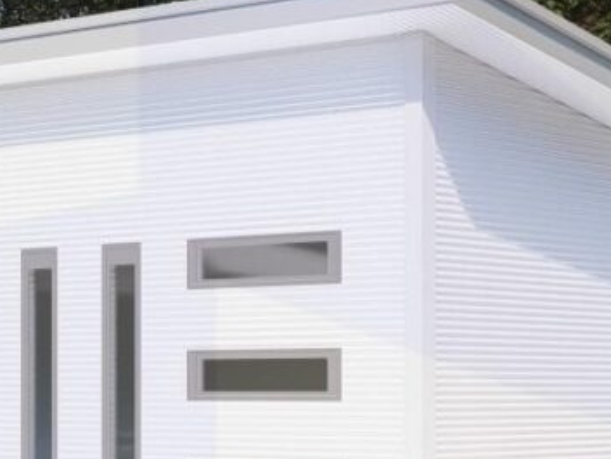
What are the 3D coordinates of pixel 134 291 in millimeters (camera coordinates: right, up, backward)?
(-854, -312, -11104)

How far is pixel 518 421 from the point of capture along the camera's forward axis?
11.0m

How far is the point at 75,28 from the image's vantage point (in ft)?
34.6

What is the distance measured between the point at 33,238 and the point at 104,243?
18.3 inches

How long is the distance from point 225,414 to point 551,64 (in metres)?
2.26

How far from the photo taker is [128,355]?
11.2 metres

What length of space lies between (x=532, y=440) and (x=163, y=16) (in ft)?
9.22

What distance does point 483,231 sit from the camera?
1072 centimetres

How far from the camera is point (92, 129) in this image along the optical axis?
11173mm

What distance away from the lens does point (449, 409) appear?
1044cm

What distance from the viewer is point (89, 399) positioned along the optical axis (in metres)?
11.2

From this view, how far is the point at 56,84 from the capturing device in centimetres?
1134

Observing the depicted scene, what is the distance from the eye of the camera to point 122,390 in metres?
11.2

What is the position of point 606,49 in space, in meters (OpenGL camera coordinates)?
(1.41, 0.85, -10.73)

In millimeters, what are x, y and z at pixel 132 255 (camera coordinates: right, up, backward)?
(-860, -130, -11072)
